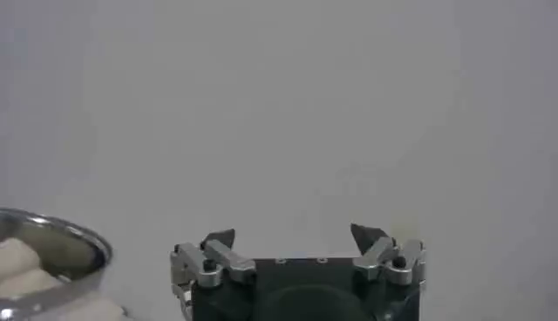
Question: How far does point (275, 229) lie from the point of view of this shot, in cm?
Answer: approx. 58.9 centimetres

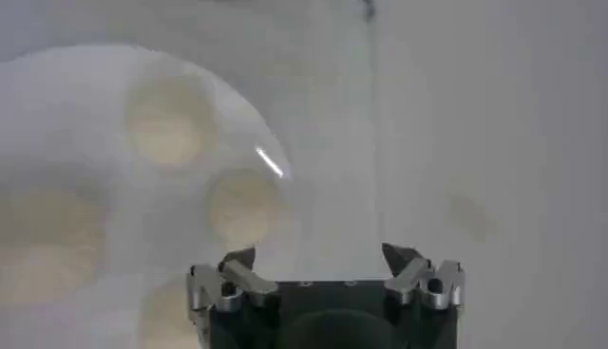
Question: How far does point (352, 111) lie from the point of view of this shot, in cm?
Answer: approx. 50.3 centimetres

